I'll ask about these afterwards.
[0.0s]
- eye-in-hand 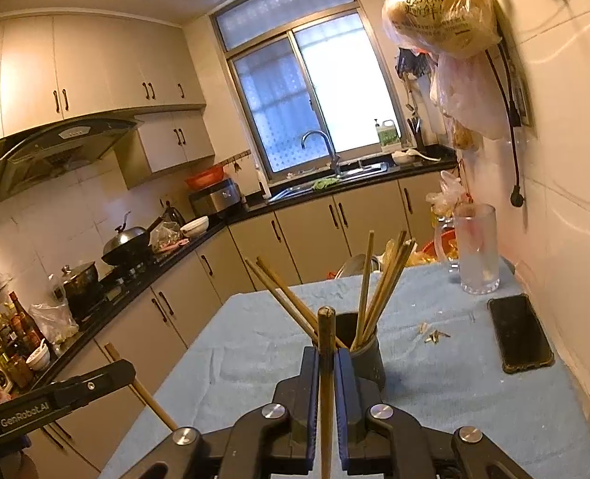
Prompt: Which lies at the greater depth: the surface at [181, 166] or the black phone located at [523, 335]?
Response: The surface at [181, 166].

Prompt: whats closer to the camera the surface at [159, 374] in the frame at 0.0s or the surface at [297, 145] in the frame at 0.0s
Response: The surface at [159, 374] in the frame at 0.0s.

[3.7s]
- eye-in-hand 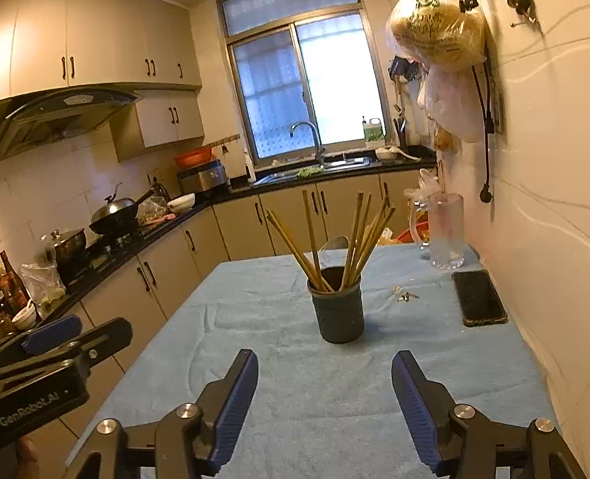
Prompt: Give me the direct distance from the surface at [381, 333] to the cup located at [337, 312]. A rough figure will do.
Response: 9cm.

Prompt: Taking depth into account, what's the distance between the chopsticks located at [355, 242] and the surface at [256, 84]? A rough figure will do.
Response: 225cm.

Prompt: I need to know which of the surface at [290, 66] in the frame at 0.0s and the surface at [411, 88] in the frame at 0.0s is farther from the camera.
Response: The surface at [290, 66] in the frame at 0.0s.

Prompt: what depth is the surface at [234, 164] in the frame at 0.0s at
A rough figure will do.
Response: 225cm.

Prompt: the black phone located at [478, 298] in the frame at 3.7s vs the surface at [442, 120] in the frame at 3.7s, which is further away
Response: The surface at [442, 120] in the frame at 3.7s.

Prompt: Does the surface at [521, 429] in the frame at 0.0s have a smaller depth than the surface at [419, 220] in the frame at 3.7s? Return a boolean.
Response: True

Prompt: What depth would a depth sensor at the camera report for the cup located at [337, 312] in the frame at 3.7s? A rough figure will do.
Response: 41cm.

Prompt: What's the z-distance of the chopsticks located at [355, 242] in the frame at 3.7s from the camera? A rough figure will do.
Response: 38cm.

